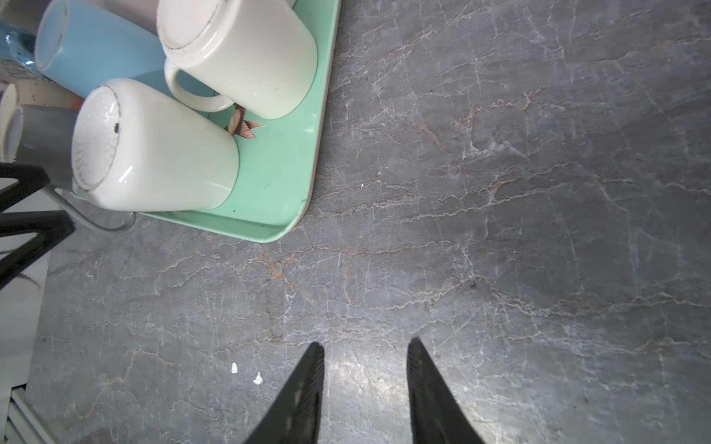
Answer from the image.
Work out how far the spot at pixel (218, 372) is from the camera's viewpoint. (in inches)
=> Roughly 9.3in from the viewpoint.
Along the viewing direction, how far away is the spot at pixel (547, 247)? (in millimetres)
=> Around 141mm.
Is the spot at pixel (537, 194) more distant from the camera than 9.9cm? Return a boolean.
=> True
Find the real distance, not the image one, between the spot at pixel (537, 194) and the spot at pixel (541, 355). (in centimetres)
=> My estimate is 8.4cm.
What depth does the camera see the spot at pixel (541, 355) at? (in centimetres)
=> 13.8cm.
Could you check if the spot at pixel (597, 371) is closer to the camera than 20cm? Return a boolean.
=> True
